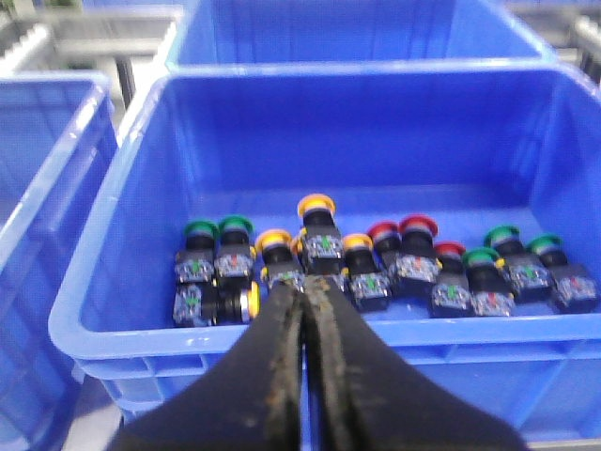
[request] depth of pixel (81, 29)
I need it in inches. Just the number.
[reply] 39.2
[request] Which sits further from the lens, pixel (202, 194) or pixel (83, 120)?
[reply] pixel (202, 194)
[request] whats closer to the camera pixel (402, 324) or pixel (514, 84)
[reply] pixel (402, 324)
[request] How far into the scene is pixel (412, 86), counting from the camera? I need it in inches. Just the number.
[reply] 19.0
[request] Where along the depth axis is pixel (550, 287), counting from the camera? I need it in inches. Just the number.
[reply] 16.9
